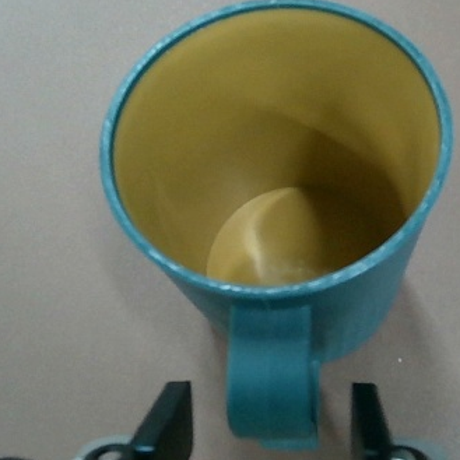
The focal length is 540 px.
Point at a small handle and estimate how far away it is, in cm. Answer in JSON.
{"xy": [273, 368], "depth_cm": 11.1}
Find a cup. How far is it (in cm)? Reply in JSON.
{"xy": [276, 140], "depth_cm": 19.5}
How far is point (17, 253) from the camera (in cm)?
22.3
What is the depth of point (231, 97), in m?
0.166
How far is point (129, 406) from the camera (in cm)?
19.4
